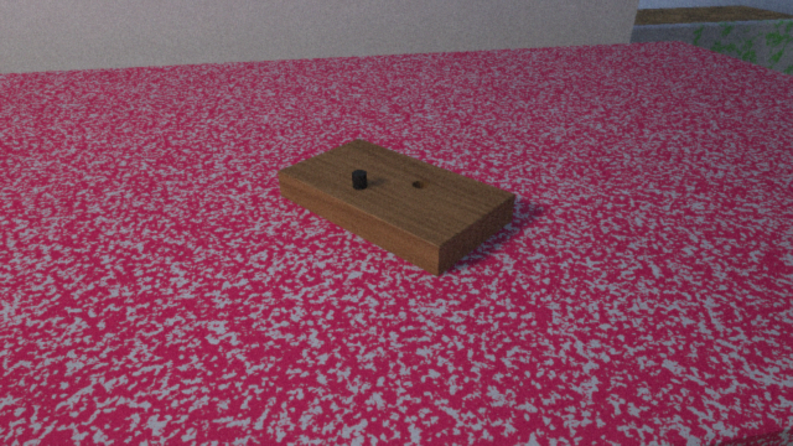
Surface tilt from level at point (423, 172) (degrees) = 0
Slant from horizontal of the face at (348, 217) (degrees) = 90
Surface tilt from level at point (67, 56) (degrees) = 90
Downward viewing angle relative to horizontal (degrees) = 32
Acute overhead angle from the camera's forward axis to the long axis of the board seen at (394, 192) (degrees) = 48
